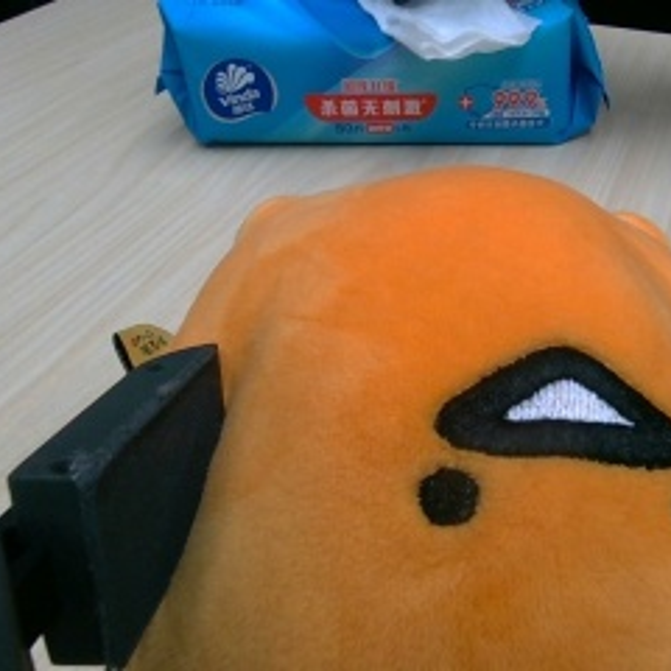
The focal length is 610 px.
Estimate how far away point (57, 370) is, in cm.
20.7
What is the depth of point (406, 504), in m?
0.07
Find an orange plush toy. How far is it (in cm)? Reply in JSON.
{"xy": [459, 322], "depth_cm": 8.3}
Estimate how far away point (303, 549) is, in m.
0.07
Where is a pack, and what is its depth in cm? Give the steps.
Position in the image: (376, 71)
Edge pixels: (160, 72), (602, 72)
Size in pixels = 602 - 160 = 442 px
True size ≈ 20.8 cm
Distance = focal length · true size / size in pixels = 610 · 20.8 / 442 = 28.7 cm
